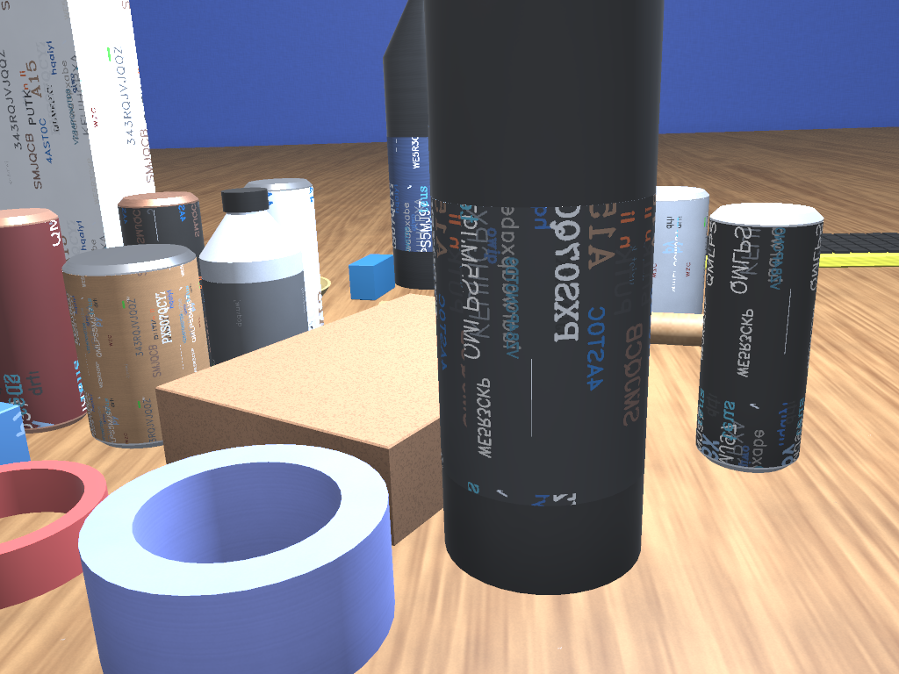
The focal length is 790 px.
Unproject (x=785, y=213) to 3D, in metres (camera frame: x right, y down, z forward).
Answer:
(0.160, -0.059, 0.378)

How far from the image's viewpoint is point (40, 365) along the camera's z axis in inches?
18.99

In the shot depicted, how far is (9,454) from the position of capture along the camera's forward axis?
0.429 metres

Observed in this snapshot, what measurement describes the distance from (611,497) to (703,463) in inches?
5.26

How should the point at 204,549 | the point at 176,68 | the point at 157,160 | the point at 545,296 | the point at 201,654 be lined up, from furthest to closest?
the point at 176,68 > the point at 157,160 > the point at 204,549 > the point at 545,296 > the point at 201,654

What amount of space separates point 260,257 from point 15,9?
0.924 ft

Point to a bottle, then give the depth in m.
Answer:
(251, 278), 0.510 m

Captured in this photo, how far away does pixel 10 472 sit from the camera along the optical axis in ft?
1.278

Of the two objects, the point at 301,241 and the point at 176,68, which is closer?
the point at 301,241

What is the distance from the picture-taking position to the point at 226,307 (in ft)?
1.696

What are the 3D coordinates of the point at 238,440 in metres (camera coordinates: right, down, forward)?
(-0.106, 0.052, 0.398)

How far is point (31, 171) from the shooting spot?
621mm

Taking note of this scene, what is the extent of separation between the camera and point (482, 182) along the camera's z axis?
0.914ft

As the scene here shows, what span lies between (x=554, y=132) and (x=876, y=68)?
3.854 m

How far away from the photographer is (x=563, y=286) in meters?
0.281

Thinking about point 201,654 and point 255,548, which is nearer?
point 201,654

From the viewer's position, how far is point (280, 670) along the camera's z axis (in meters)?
0.258

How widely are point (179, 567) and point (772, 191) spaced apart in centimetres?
147.3
